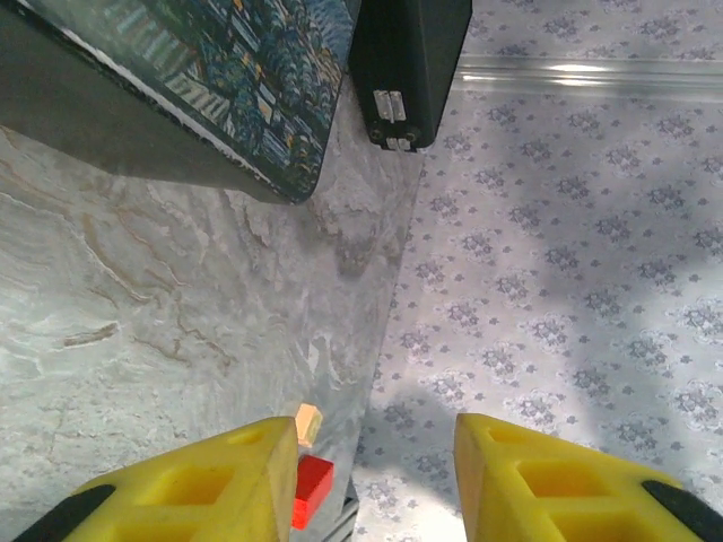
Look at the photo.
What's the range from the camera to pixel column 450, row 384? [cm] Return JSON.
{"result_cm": 67.2}
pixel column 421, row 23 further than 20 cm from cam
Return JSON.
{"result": true}
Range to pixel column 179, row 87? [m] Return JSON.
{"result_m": 0.092}
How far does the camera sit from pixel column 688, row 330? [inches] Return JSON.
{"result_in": 24.0}
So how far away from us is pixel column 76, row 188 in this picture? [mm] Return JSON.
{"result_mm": 164}
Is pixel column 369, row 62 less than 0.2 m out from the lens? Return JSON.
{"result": false}
